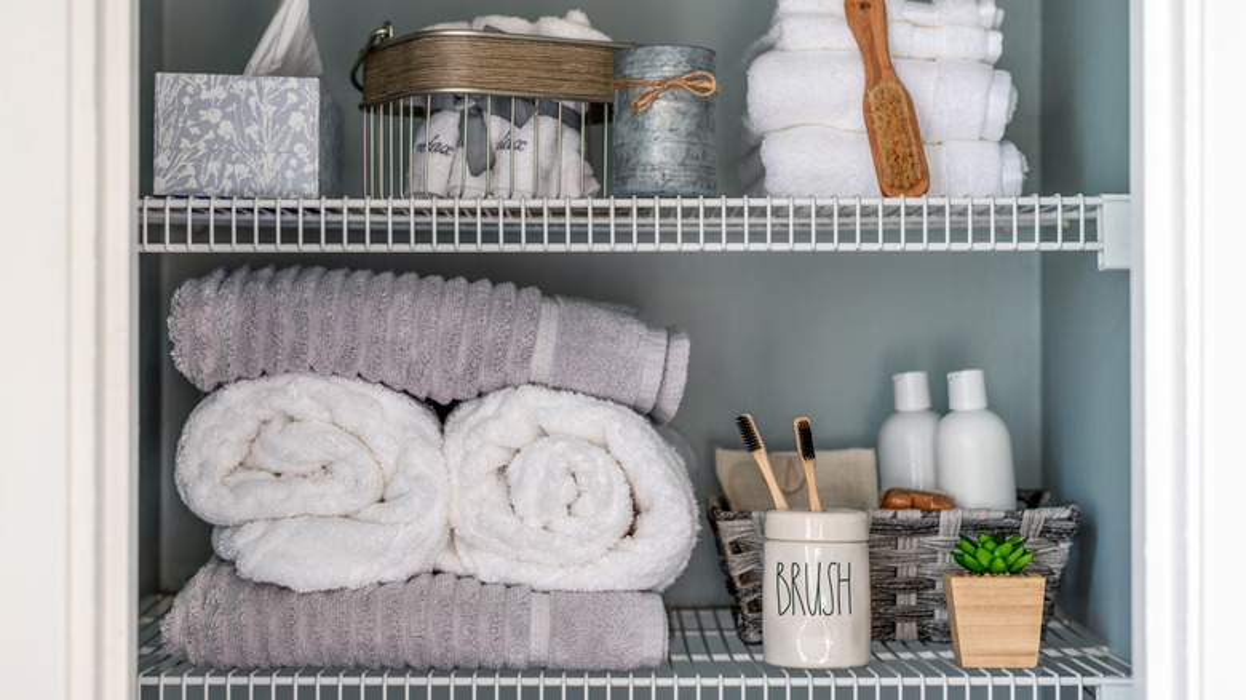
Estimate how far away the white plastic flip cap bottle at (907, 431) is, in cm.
119.0
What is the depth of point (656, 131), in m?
1.005
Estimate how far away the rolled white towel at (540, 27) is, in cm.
110.0
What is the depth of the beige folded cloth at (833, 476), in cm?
122.5
